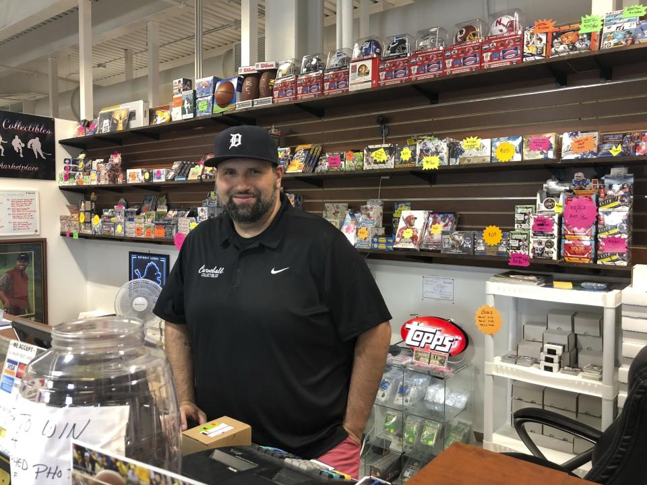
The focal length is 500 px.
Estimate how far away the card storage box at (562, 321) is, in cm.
275.8
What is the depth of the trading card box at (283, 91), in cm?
357.1
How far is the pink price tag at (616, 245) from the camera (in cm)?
243.2
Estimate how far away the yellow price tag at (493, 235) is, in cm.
280.9
